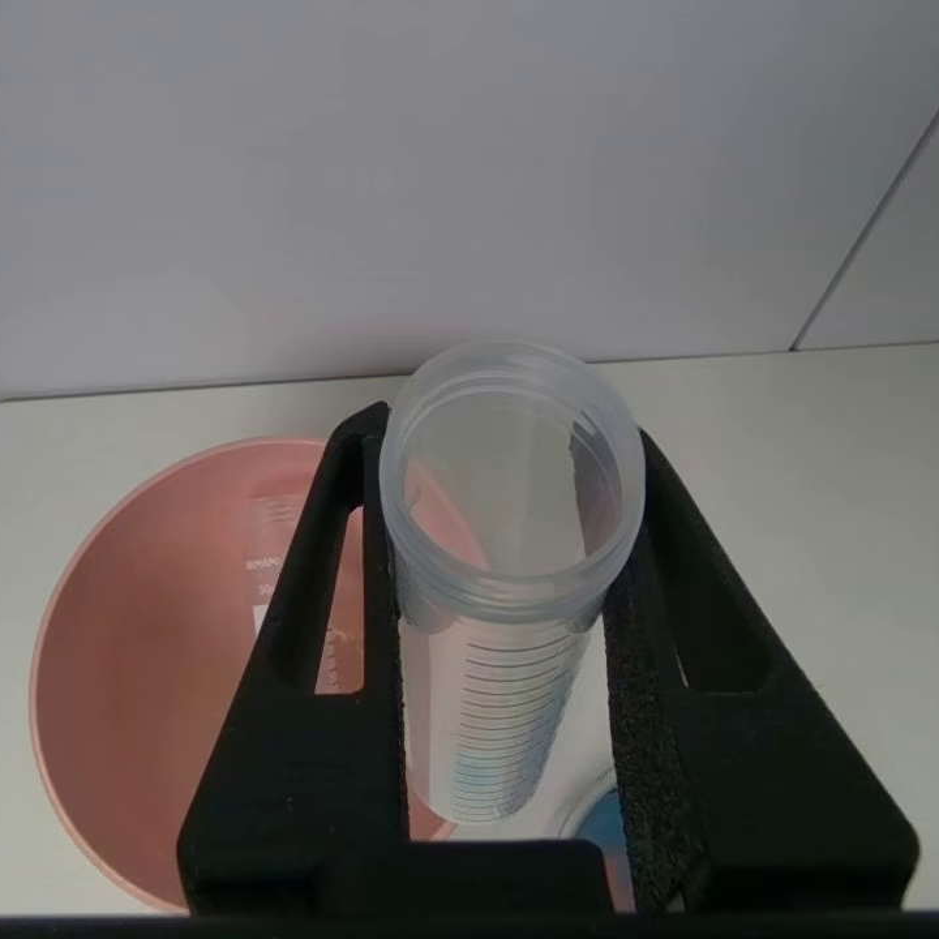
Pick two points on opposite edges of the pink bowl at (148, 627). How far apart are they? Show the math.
Actual size ≈ 13.0 cm
Edges: (87, 854), (207, 452)
Size in pixels = √((207 − 87)² + (854 − 452)²) = 420 px
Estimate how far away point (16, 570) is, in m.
0.363
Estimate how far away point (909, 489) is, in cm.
34.8
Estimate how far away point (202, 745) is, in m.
0.309
